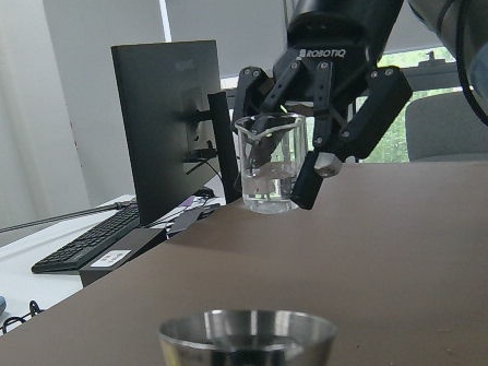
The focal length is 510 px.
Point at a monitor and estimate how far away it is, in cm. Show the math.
Position in the image: (168, 81)
Endpoints: (163, 43), (189, 196)
Apparent size = sqrt((189 - 163)^2 + (196 - 43)^2) = 155 px
Real size ≈ 31.3 cm
Distance = focal length * real size / apparent size = 510 * 31.3 / 155 = 103.0 cm
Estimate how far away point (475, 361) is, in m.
0.475
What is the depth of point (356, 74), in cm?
35.0
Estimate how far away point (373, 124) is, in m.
0.333
